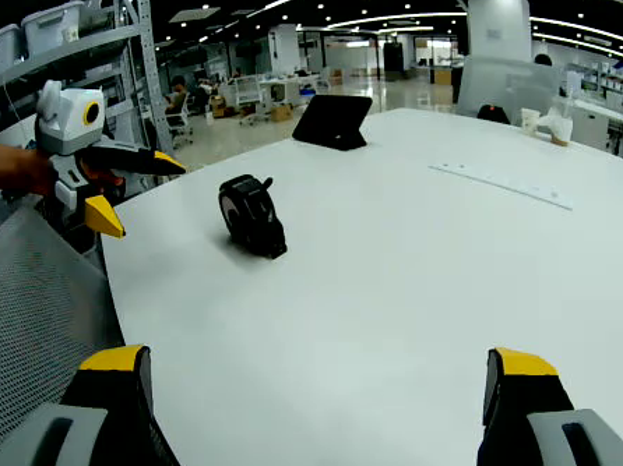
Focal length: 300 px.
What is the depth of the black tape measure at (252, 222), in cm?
36.8
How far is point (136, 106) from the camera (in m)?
1.302
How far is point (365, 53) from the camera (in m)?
4.755
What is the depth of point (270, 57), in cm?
499.2
